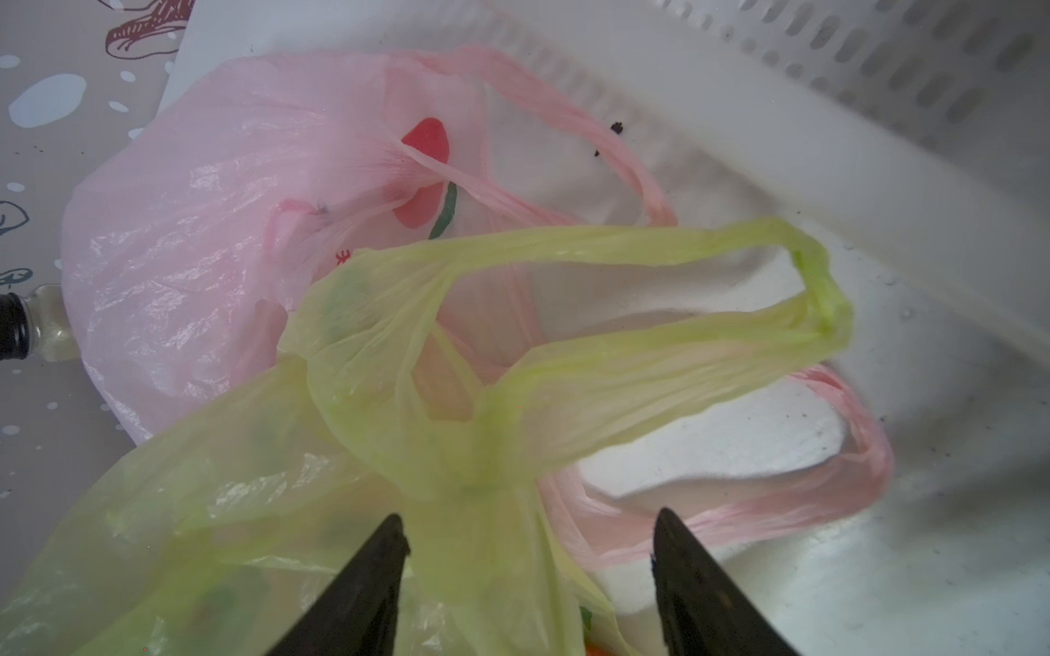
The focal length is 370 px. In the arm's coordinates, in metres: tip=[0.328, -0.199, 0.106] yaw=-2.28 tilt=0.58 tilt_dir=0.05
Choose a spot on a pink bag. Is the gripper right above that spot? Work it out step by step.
Pink bag: pixel (315, 156)
Where the gripper would land: (600, 420)
Error right in the picture ≈ -0.163 m
Error up in the picture ≈ 0.133 m
Picture right, in the arm's axes = (cos(yaw), sin(yaw)) = (cos(-2.28), sin(-2.28)) = (-0.651, -0.759)
Picture up, in the arm's axes = (-sin(yaw), cos(yaw)) = (0.759, -0.651)
Move = error right × picture right + error up × picture up = -0.163 × (-0.651, -0.759) + 0.133 × (0.759, -0.651) = (0.207, 0.037) m
New position = tip + move = (0.328, -0.199) + (0.207, 0.037) = (0.535, -0.162) m
Length of the move = √(0.207² + 0.037²) = 0.210 m
Lined up (within 0.02 m)? 0.210 ≥ 0.02, so no
